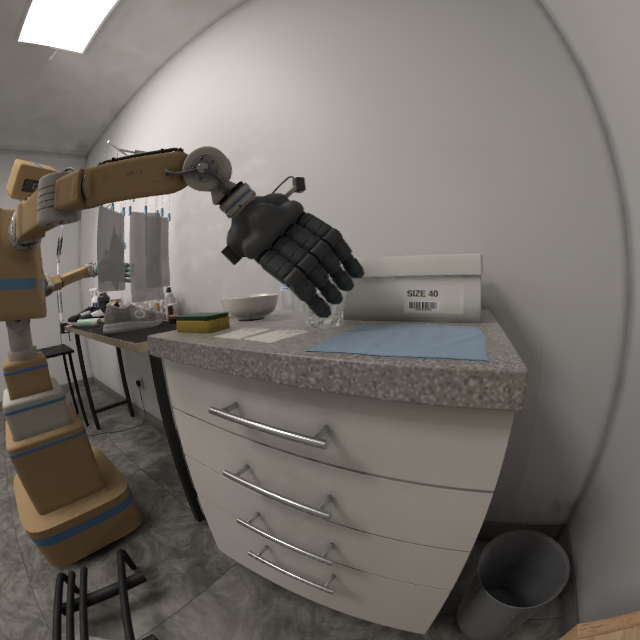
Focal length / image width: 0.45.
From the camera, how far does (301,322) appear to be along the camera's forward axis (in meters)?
0.569

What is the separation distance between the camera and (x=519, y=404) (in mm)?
204

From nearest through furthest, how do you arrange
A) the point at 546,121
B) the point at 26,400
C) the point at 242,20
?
1. the point at 546,121
2. the point at 26,400
3. the point at 242,20

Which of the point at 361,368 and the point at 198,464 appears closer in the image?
the point at 361,368

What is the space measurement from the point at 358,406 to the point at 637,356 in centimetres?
73.1

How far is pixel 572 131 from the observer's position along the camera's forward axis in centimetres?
42.3

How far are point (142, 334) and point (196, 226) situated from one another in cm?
55.3

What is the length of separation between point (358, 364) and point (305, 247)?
0.662 ft

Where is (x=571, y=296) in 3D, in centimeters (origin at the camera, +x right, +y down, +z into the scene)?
(63.3, -5.9, 51.9)

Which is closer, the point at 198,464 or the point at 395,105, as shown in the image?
the point at 198,464

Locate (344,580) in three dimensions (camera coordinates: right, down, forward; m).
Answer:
(0.047, 0.497, 0.382)

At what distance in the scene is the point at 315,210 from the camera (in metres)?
0.839

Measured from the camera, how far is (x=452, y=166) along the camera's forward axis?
622 millimetres

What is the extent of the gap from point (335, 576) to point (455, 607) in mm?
479

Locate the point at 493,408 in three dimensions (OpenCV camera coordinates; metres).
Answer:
(0.157, 0.080, 0.217)

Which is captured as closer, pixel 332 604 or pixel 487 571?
pixel 332 604

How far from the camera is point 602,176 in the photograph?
409 mm

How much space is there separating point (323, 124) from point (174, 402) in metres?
0.904

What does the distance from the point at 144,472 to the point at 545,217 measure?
74.59 inches

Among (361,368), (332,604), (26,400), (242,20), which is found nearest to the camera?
(361,368)

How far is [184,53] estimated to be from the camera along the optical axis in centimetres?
110.0

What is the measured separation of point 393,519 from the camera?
1.032 ft

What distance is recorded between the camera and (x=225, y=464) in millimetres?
473
